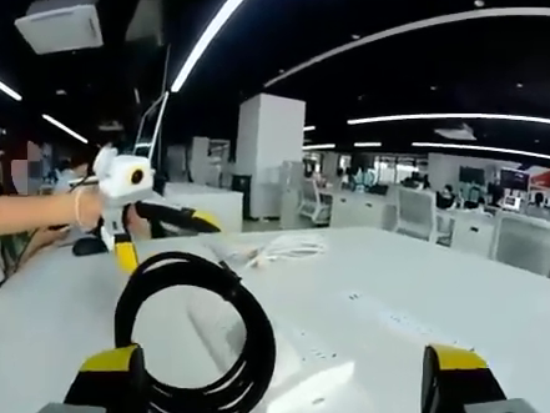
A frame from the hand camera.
<question>Could you estimate how far the black coil at [193, 338] is from the camera? (Unit: mm)</question>
<answer>267</answer>
<question>What's the distance from my viewpoint to the spot at [80, 208]? (Unit: mm)</question>
<answer>335</answer>
<question>Which one's nearer, the spot at [472, 228] or the spot at [253, 262]?</question>
<answer>spot at [253, 262]</answer>
<question>how far away is the spot at [137, 179] from the camera in this shot
(Unit: mm)</question>
<answer>342</answer>
<question>which is deeper the spot at [452, 372] or the spot at [97, 330]</question>
<answer>spot at [97, 330]</answer>
<question>Range to the spot at [410, 201]? (Unit: mm)</question>
<answer>2071</answer>
<question>What is the direct line distance between the spot at [80, 208] and the black coil at [193, 338]? (Unit: mm)</question>
<answer>272</answer>
